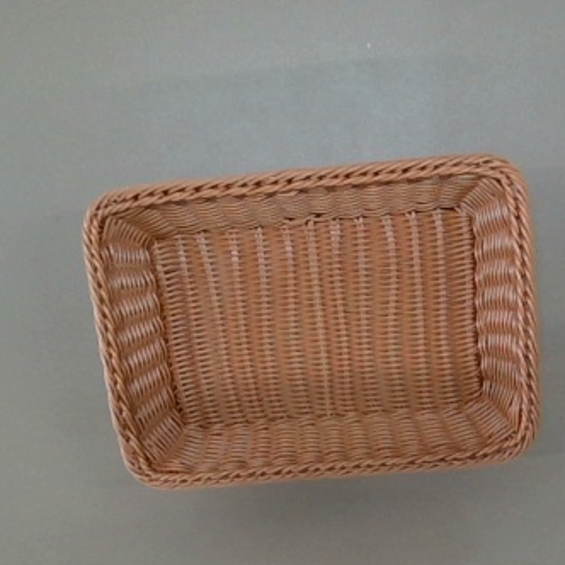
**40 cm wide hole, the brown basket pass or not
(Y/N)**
Y.

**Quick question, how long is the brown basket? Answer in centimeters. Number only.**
34.2

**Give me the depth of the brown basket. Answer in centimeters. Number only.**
57.3

